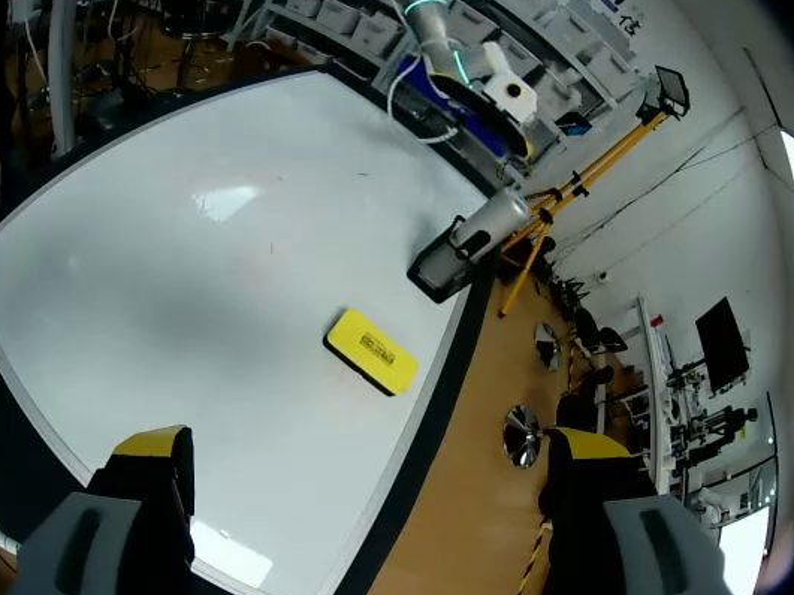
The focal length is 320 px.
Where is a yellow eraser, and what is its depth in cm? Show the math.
Position in the image: (355, 338)
Edge pixels: (335, 323), (410, 384)
Size in pixels = √((410 − 335)² + (384 − 323)²) = 97 px
True size ≈ 11.2 cm
Depth = focal length × true size / size in pixels = 320 × 11.2 / 97 = 36.9 cm
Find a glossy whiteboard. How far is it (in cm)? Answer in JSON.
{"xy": [169, 286], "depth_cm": 28.8}
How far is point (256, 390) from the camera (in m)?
0.290
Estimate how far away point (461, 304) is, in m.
0.501
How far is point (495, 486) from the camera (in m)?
1.290
